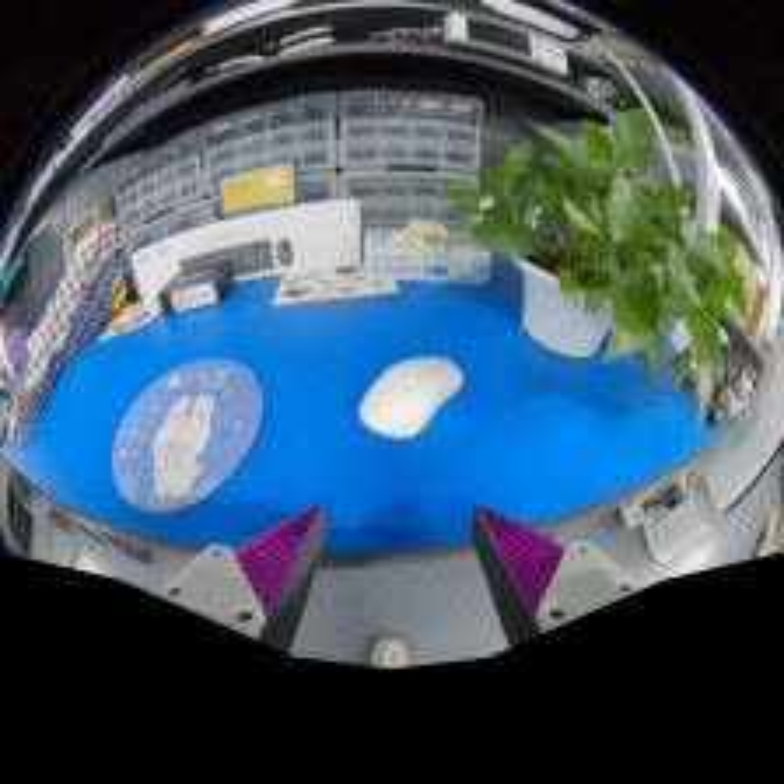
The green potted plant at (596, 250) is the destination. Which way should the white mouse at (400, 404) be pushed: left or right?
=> right
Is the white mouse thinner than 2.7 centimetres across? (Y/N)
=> N
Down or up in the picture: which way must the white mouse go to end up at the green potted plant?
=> up
